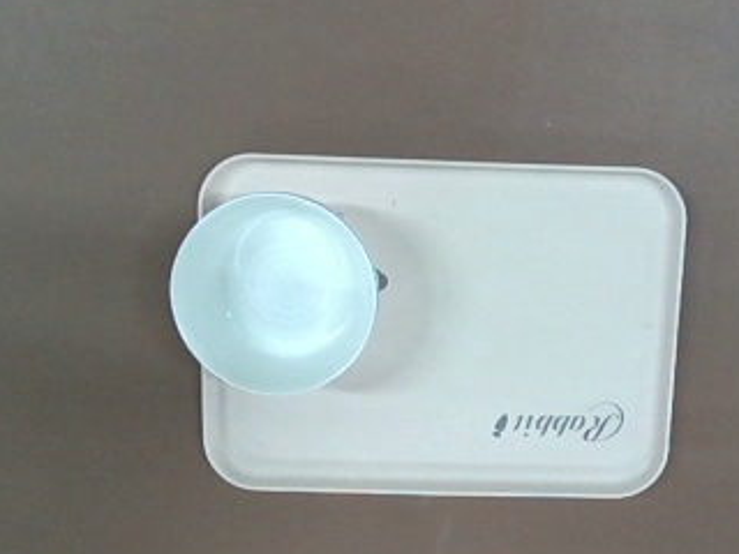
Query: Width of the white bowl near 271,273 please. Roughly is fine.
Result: I'd put it at 12 cm.
